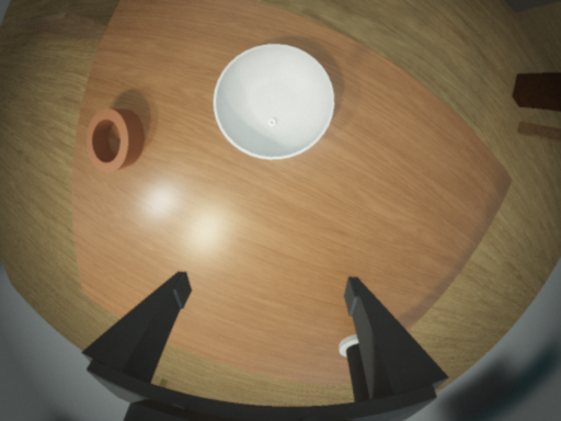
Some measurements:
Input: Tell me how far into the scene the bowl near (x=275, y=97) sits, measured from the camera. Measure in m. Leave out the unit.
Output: 0.301
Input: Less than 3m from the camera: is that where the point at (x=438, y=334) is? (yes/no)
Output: yes
